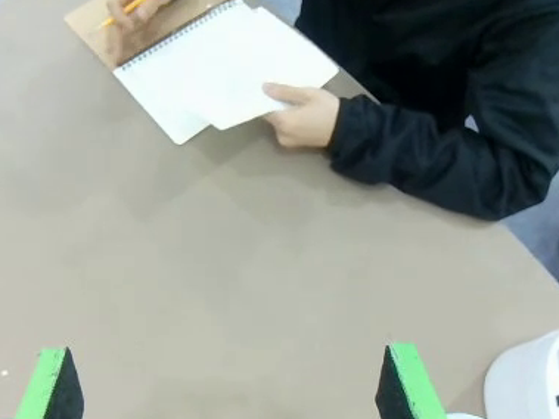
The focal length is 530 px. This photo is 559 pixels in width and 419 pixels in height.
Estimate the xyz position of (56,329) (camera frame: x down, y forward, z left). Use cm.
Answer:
(12.7, 53.0, 23.8)

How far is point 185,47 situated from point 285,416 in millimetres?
474

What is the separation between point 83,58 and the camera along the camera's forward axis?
26.28 inches

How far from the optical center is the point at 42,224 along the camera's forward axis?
1.882ft

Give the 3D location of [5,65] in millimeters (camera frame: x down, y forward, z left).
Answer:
(-202, 656, 377)

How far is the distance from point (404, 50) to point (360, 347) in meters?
0.375

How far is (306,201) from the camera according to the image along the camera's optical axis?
2.011ft

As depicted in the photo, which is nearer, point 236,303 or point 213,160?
point 236,303

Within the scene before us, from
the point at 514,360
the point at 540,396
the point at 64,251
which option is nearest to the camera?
the point at 540,396

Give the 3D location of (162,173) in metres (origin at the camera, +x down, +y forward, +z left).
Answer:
(-0.042, 0.612, 0.135)

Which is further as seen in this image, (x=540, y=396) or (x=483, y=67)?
(x=483, y=67)

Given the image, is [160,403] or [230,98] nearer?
[160,403]

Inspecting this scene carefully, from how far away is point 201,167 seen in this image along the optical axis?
0.618 m

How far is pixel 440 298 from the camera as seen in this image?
58.2 cm

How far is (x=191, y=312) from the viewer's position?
0.552 metres

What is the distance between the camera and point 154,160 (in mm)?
617

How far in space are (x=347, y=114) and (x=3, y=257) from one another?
0.423 metres

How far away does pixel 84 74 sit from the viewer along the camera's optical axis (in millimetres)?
658

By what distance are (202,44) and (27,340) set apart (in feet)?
1.406

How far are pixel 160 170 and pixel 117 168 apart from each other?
0.051 meters

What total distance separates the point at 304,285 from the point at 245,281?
6.4cm

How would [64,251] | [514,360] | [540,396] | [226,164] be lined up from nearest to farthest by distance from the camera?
[540,396] < [514,360] < [64,251] < [226,164]

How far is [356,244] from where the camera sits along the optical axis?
1.964ft
